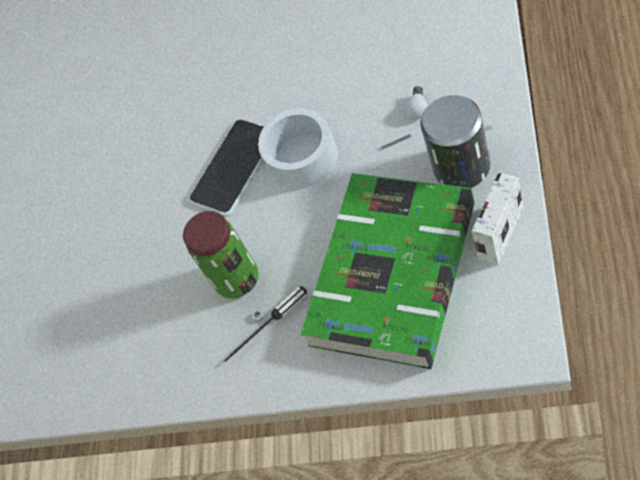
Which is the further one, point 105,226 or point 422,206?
point 105,226

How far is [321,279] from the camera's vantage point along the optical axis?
53.25 inches

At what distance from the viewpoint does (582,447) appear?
0.69 metres

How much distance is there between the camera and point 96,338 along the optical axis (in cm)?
143.0

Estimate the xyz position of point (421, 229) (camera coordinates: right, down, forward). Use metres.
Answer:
(0.123, -0.013, 1.353)

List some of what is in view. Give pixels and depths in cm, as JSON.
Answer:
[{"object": "box", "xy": [498, 218], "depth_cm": 129.4}, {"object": "jar", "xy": [220, 254], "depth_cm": 131.5}]

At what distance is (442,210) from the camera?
1359 mm

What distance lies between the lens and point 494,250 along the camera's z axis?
4.312 ft

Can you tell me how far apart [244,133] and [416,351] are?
0.42m

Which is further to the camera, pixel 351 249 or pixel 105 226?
pixel 105 226

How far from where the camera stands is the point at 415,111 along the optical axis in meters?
1.46

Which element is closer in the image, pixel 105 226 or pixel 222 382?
pixel 222 382

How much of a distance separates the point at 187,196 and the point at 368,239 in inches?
11.12

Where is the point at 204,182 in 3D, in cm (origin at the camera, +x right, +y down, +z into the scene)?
(-15.5, -7.7, 149.9)

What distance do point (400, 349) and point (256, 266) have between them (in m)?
0.23

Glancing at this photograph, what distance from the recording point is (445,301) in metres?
1.32

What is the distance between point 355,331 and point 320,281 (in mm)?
83

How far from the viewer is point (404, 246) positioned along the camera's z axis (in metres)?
1.35
